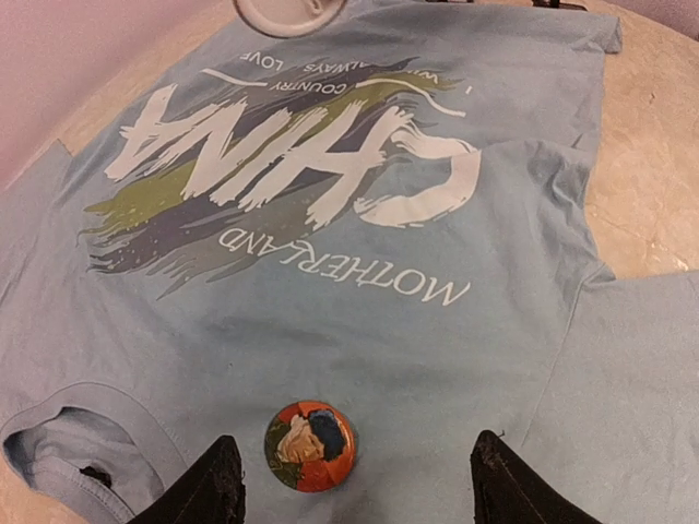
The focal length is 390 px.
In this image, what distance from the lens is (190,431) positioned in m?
0.174

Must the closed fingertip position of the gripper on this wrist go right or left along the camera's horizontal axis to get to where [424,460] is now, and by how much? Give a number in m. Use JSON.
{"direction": "right", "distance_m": 0.032}

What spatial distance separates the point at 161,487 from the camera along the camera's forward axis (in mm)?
160

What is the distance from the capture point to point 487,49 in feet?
0.988

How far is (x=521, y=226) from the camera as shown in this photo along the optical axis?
20.8 cm

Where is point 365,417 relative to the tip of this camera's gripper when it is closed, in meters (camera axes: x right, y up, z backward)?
(0.006, -0.021, -0.074)

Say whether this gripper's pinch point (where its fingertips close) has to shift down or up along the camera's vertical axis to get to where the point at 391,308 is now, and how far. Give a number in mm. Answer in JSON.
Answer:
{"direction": "up", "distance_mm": 28}

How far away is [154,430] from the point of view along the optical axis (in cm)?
17.6

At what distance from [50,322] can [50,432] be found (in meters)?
0.086

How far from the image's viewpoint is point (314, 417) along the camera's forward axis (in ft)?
0.555

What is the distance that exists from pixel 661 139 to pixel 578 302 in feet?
0.611

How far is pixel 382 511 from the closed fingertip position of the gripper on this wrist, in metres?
0.078

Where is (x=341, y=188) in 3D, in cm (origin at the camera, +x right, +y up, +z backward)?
(-0.6, 4.7, -24.0)

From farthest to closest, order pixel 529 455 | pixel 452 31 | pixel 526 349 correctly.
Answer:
1. pixel 452 31
2. pixel 526 349
3. pixel 529 455

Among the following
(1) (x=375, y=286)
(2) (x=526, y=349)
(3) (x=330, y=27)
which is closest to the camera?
(2) (x=526, y=349)

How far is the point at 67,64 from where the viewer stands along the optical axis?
37.3 cm

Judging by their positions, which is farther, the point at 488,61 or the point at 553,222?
the point at 488,61

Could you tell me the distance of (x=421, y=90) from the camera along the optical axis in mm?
282

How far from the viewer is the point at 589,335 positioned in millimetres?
171

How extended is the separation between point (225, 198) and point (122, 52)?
402 mm

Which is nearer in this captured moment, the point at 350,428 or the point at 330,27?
the point at 350,428

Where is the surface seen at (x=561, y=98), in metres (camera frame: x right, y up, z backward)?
(0.170, 0.132, -0.259)

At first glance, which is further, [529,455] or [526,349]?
[526,349]

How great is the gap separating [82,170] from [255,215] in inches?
9.06

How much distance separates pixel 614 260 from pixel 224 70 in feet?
1.263

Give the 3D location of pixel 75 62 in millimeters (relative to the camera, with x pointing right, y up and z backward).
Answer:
(-375, 273, -383)

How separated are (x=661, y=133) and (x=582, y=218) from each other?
0.145 meters
